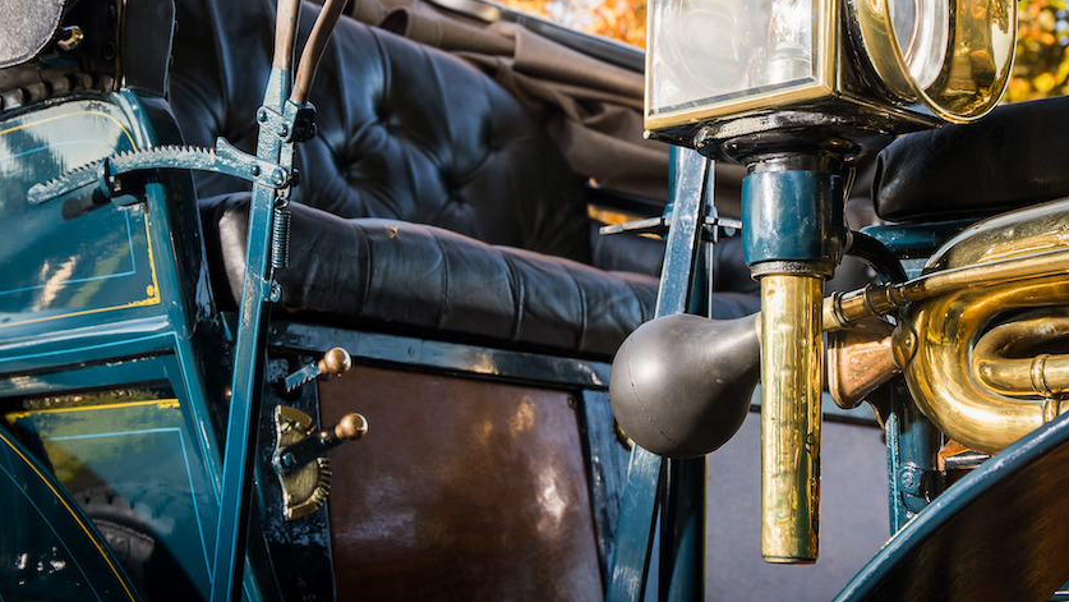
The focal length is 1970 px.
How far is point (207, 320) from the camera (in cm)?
157.6
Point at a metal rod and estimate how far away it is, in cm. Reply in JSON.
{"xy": [640, 458], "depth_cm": 133.6}
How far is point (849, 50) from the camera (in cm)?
108.1
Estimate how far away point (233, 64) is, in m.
2.290
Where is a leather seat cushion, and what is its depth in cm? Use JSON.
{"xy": [442, 283], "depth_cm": 172.1}
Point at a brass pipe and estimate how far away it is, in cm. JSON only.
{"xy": [789, 417], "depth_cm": 109.1}
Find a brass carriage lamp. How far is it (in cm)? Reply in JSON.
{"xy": [816, 42], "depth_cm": 108.0}
